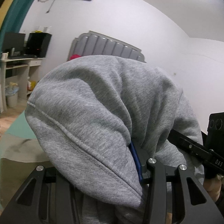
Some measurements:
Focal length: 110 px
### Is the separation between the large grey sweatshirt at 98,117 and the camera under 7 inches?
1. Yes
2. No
1

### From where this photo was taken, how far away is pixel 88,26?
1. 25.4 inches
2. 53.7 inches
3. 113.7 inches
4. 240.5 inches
2

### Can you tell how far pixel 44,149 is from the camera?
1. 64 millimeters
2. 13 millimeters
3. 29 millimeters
1

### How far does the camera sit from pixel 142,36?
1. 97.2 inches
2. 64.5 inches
2

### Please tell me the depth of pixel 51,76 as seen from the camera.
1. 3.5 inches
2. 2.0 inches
1

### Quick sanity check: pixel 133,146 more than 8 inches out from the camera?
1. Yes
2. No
2

